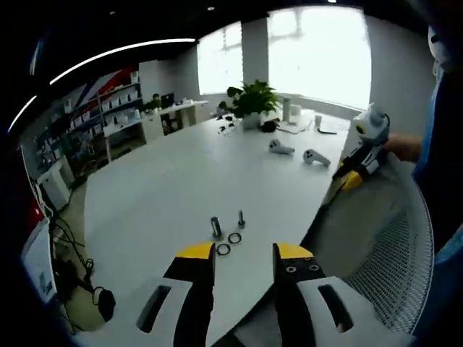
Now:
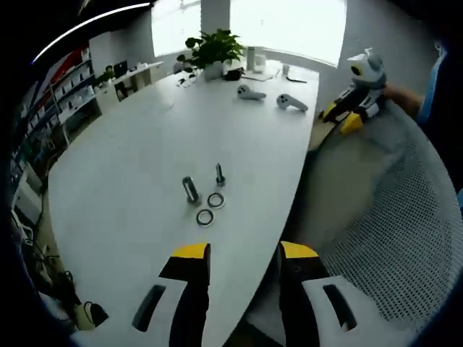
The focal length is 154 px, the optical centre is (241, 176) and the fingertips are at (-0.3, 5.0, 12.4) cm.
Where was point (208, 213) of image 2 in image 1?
[227, 247]
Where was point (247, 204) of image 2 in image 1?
[259, 245]
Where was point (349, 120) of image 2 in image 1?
[351, 179]
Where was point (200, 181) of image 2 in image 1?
[223, 221]
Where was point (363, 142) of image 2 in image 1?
[367, 197]
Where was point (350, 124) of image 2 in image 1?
[352, 182]
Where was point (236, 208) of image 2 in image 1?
[250, 247]
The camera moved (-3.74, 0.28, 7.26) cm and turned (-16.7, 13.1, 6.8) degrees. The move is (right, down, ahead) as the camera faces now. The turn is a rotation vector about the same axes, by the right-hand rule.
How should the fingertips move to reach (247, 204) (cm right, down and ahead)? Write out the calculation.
Match in image 1: (259, 245)
Lens distortion: too large to triangulate
Estimated depth ≈ 29.5 cm
Right of the camera ≈ 1.2 cm
Down from the camera ≈ 5.6 cm
From the fingertips = (right, down, depth) − fingertips = (1.2, 5.6, 29.5) − (-0.3, 5.0, 12.4) = (1.5, 0.6, 17.1) cm
Between the fingers? no
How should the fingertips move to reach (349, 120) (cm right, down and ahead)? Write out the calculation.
Match in image 1: (351, 179)
Lens distortion: too large to triangulate
Estimated depth ≈ 21.6 cm
Right of the camera ≈ 19.7 cm
Down from the camera ≈ -10.3 cm
From the fingertips = (right, down, depth) − fingertips = (19.7, -10.3, 21.6) − (-0.3, 5.0, 12.4) = (20.0, -15.3, 9.2) cm
Between the fingers? no
